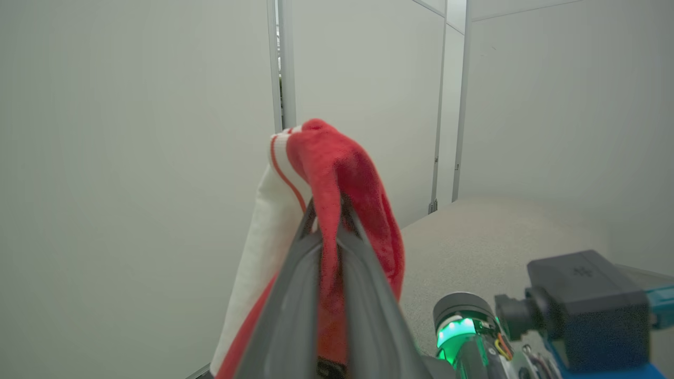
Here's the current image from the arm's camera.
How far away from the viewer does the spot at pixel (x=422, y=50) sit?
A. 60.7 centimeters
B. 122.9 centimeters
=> B
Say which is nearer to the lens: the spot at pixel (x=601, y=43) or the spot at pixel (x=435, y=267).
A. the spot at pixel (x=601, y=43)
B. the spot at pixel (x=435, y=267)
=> B
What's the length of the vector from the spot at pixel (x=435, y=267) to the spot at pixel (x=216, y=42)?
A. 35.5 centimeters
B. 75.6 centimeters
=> B
